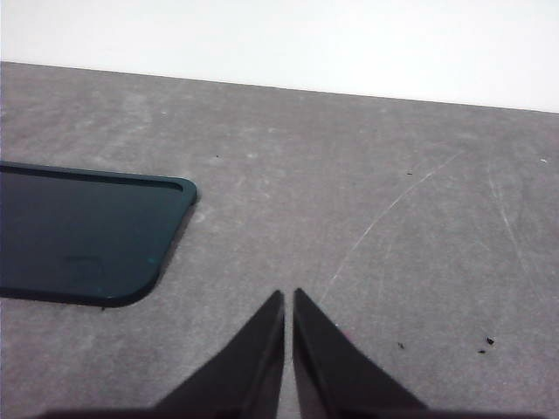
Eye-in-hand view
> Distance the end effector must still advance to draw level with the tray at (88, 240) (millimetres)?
~176 millimetres.
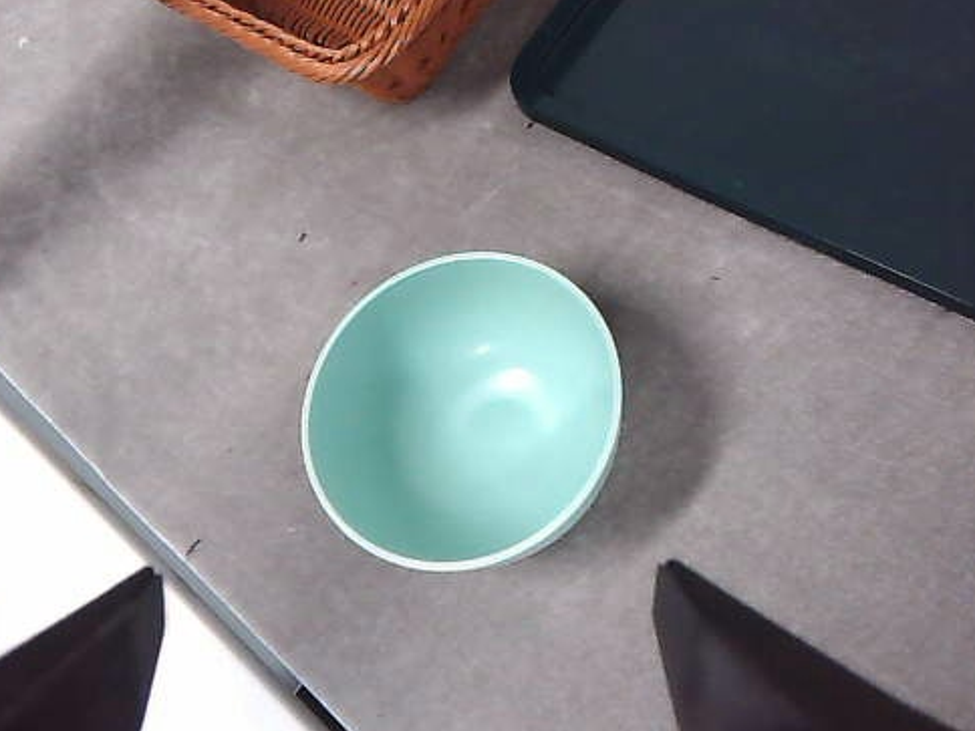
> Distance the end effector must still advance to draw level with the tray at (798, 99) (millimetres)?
~283 millimetres.
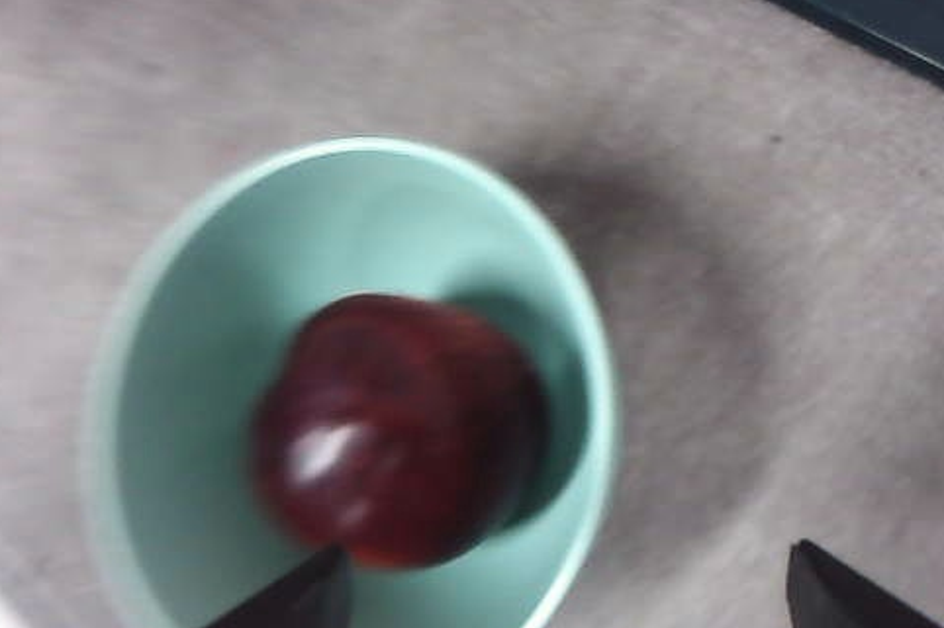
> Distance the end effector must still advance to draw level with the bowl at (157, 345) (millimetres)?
~93 millimetres.
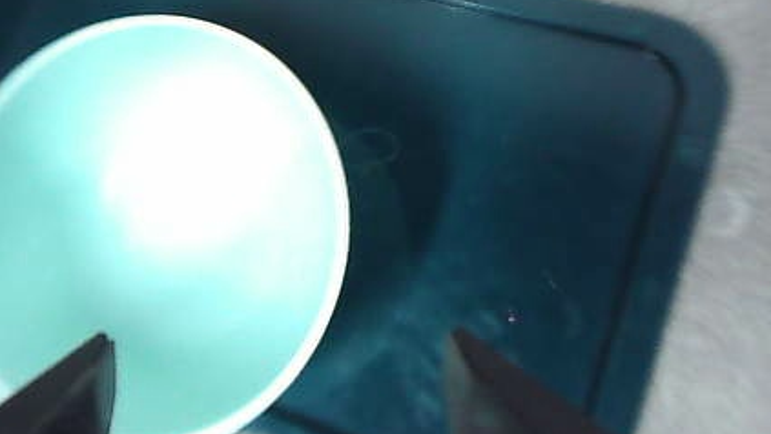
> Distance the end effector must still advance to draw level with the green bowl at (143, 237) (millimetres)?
~150 millimetres.
